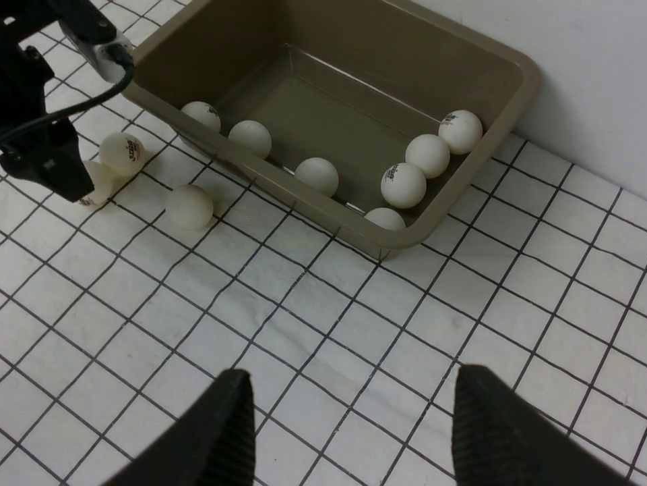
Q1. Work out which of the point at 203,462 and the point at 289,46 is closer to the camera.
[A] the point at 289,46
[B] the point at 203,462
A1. [B]

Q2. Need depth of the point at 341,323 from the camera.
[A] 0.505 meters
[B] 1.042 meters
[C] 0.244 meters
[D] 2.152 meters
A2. [A]

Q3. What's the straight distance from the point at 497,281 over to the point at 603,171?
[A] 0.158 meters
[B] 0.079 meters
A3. [A]

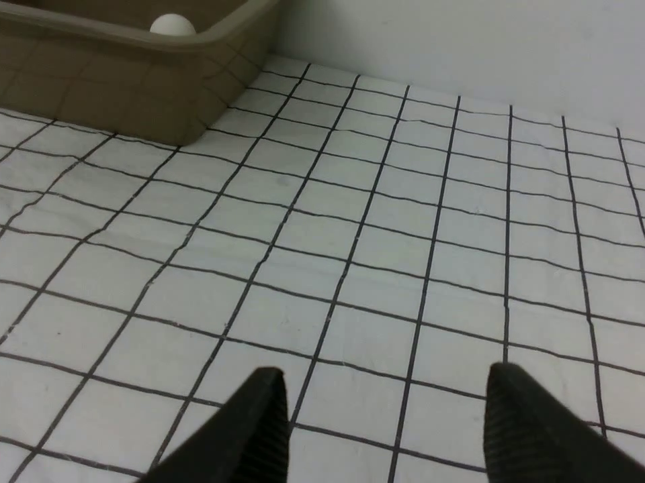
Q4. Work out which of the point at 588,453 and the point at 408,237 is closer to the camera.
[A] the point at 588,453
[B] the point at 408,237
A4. [A]

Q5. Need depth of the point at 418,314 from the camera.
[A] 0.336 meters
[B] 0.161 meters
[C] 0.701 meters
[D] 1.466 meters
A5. [A]

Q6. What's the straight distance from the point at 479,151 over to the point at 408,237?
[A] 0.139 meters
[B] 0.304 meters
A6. [A]

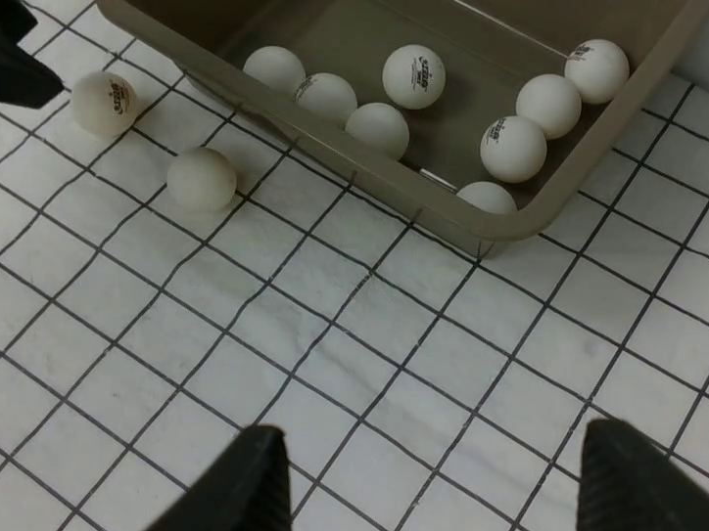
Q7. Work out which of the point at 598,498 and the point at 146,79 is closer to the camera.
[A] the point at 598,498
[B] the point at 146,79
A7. [A]

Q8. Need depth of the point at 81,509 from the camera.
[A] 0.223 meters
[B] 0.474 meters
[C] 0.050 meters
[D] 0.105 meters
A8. [B]

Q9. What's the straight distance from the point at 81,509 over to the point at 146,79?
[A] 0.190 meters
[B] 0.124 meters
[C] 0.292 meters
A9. [C]

